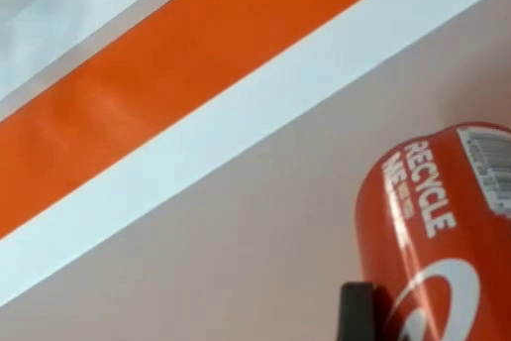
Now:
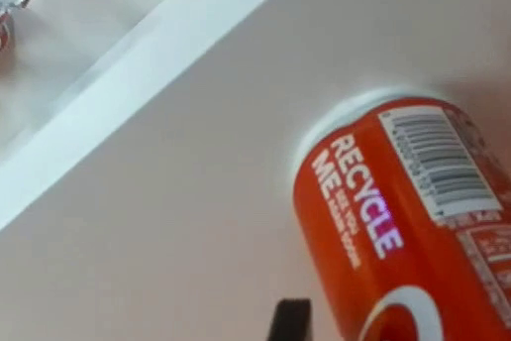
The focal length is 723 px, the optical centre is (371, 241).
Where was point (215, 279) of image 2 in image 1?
[279, 258]
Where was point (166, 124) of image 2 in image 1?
[276, 145]
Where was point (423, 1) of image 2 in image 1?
[487, 62]
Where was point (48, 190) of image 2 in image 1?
[171, 192]
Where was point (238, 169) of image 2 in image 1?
[319, 178]
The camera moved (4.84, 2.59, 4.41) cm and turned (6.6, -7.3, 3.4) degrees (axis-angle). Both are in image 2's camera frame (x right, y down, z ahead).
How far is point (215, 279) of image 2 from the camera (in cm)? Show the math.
Match in image 1: (279, 258)
Lens distortion: small
Without the rotation = (279, 258) rotated by (-6.6, 7.3, -3.4) degrees = (375, 344)
Parallax in x = 375 - 215 = 160 px
Pixels from centre = 375 - 371 = 4 px
Depth = (focal length × move right - pixels from centre × move ahead) / parallax = (723 × 4.84 - 4 × 4.41) / 160 = (3499.32 - 17.64) / 160 = 3481.68 / 160 = 21.8 cm
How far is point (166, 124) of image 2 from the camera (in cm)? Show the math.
Match in image 1: (276, 145)
Lens distortion: small
Without the rotation = (276, 145) rotated by (-6.6, 7.3, -3.4) degrees = (366, 232)
Parallax in x = 366 - 166 = 200 px
Pixels from centre = 366 - 371 = -5 px
Depth = (focal length × move right - pixels from centre × move ahead) / parallax = (723 × 4.84 - (-5) × 4.41) / 200 = (3499.32 - (-22.05)) / 200 = 3521.37 / 200 = 17.6 cm
